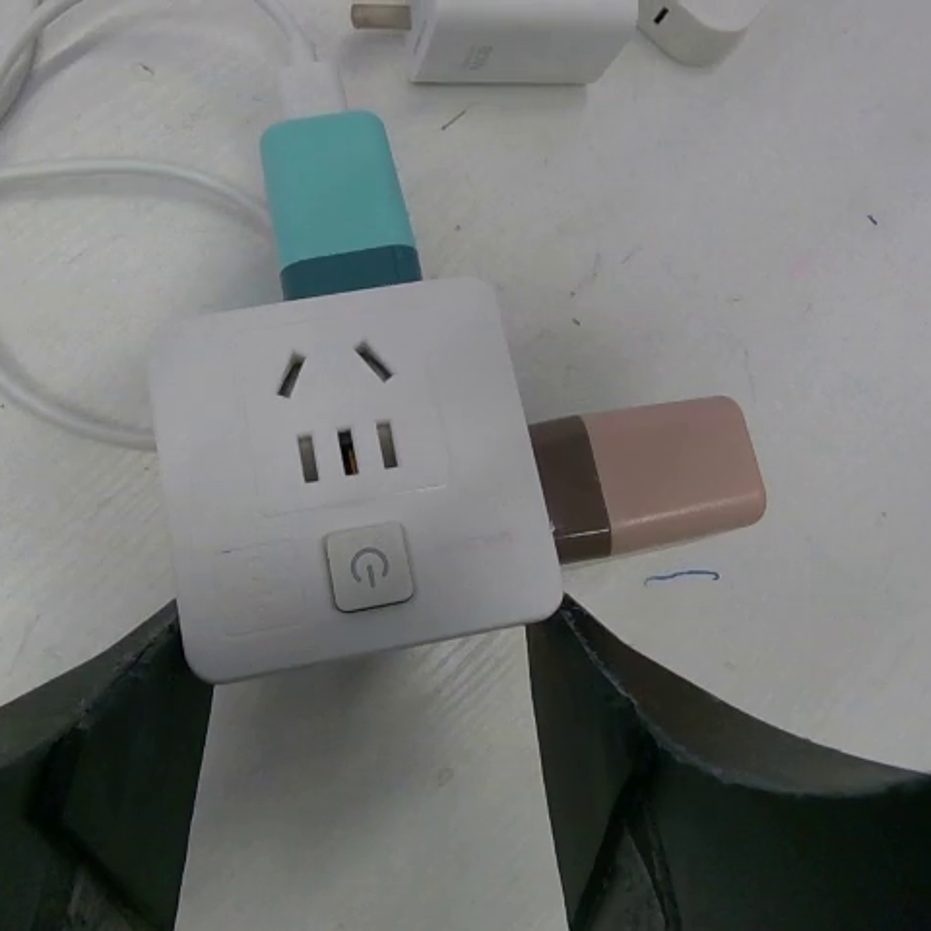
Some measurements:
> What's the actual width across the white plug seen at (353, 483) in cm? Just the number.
5.9
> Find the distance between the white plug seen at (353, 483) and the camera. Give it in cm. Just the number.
12.0
